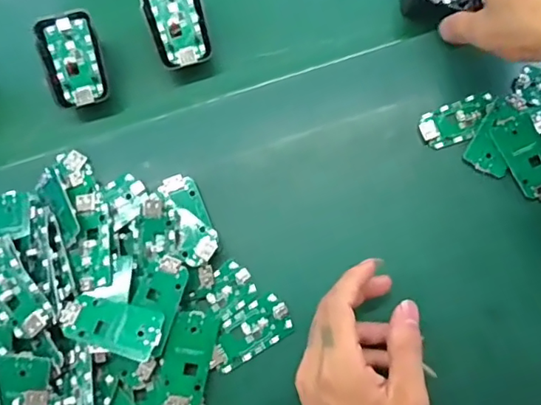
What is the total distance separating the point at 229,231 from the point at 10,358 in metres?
0.161

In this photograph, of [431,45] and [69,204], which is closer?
[69,204]

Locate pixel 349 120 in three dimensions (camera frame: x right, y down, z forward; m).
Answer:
(0.061, -0.063, 0.403)

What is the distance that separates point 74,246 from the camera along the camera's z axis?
1.212 feet

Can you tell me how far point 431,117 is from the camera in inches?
15.56

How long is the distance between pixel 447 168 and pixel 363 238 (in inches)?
3.21

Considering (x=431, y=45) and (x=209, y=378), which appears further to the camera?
(x=431, y=45)

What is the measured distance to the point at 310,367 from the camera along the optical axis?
31.4 cm

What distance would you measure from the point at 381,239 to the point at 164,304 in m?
0.158

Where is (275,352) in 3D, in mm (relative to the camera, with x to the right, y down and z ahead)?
(4, 103, 368)

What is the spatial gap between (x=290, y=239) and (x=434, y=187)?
11.3 cm

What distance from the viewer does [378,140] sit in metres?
0.396

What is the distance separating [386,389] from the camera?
0.308 m

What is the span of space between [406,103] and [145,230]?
0.215 m

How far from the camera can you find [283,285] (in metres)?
0.378

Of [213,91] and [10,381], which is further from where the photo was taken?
[213,91]

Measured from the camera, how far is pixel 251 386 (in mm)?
365

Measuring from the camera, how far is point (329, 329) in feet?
1.002

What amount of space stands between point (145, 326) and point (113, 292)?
33 millimetres

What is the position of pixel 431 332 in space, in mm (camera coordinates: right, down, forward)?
(112, 91, 367)

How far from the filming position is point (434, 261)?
1.234 ft
